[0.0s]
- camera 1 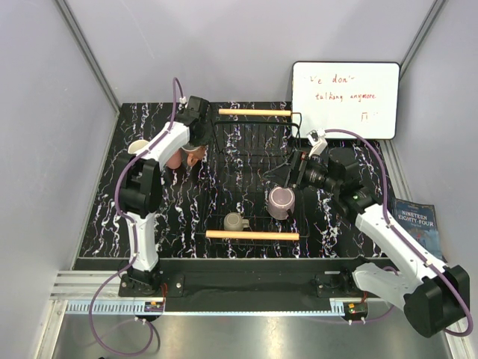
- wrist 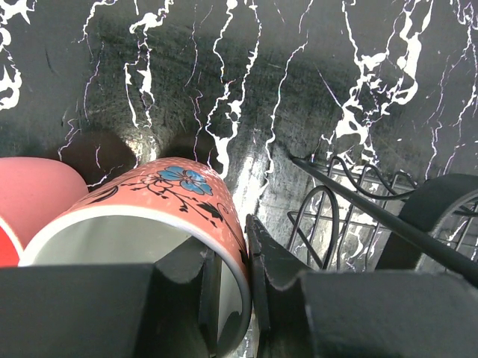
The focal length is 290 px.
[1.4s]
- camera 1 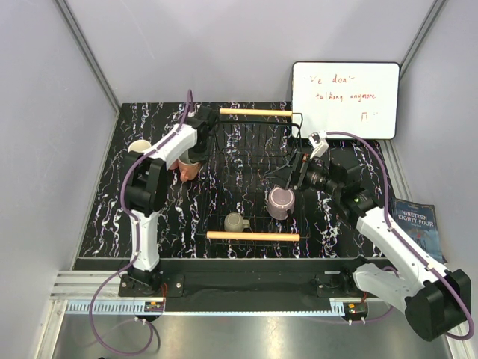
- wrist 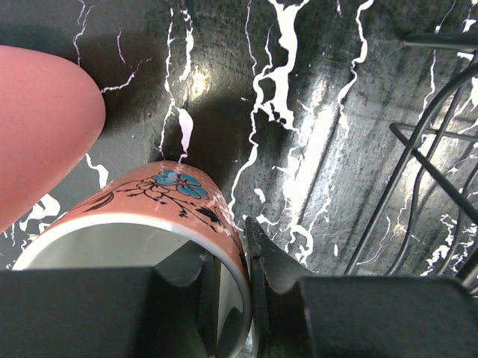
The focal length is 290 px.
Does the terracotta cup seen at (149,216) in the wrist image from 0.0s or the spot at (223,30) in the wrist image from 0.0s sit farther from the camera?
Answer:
the spot at (223,30) in the wrist image from 0.0s
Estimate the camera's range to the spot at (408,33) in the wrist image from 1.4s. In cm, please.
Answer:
The spot at (408,33) in the wrist image from 1.4s sits about 14.0 cm away.
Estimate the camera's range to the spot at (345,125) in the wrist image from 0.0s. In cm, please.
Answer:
Looks like 22.7 cm.
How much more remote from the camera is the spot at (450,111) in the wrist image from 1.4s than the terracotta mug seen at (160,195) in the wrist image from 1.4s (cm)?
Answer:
4.9 cm behind.
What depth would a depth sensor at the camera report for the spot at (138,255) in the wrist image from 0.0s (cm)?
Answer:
I'd say 16.2 cm.
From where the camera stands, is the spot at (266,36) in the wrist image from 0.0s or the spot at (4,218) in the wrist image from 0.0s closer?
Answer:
It looks like the spot at (4,218) in the wrist image from 0.0s is nearer.
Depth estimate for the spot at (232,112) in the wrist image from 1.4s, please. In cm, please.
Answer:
Around 16.9 cm.
